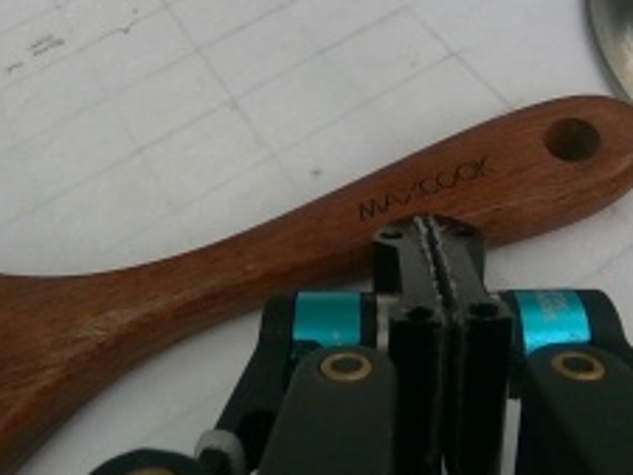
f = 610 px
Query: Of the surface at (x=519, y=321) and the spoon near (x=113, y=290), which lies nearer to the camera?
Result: surface at (x=519, y=321)
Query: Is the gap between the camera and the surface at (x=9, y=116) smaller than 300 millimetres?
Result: Yes
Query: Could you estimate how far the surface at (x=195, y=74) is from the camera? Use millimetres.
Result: 145
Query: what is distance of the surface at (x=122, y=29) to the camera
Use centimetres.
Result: 15.8
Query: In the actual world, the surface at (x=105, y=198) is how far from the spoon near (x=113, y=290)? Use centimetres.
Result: 2.6
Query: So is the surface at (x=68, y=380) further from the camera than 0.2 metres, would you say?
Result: No
